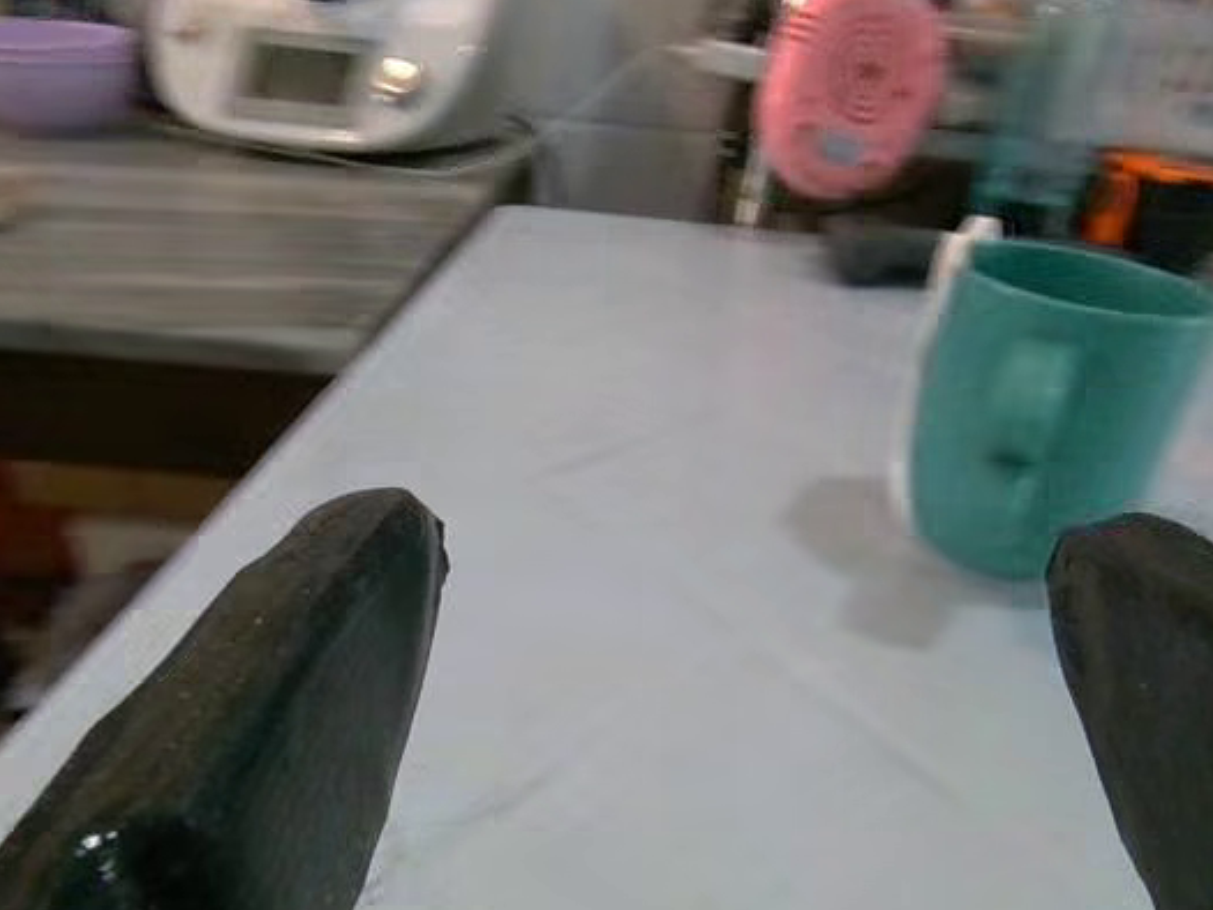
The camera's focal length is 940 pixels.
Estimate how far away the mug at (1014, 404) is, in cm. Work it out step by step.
Actual size ≈ 7.4 cm
Edge pixels: (917, 376), (1168, 449)
Size in pixels = √((1168 − 917)² + (449 − 376)²) = 261 px
Distance = focal length × actual size ÷ size in pixels = 940 × 7.4 ÷ 261 = 26.7 cm
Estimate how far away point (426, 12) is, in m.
0.790
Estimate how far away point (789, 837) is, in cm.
19.8
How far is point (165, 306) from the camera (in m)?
0.465
